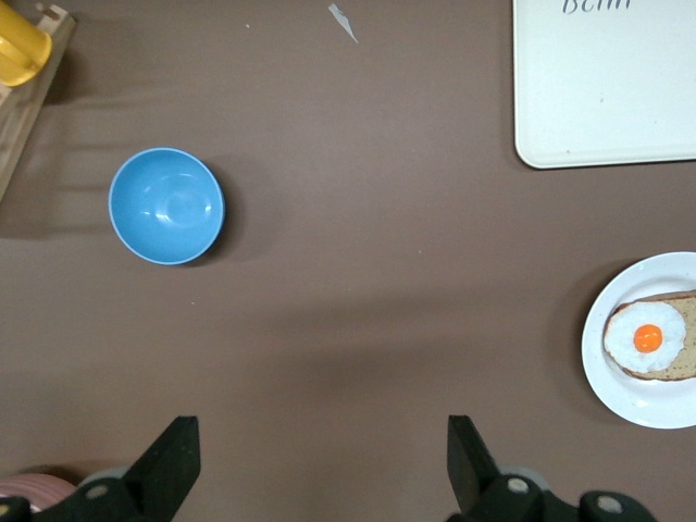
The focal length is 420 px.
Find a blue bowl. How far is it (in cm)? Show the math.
Position in the image: (165, 196)
Endpoints: (166, 148), (166, 263)
Size in the image = 263 - 148 = 115 px
Real size ~ 13.5 cm
Depth = focal length * real size / size in the image = 420 * 13.5 / 115 = 49.3 cm
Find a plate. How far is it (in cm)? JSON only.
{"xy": [663, 405], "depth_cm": 53.1}
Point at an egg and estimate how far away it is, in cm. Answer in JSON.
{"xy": [646, 332], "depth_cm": 51.9}
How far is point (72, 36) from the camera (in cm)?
51.6
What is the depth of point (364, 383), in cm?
55.8
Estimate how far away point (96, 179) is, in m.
0.537
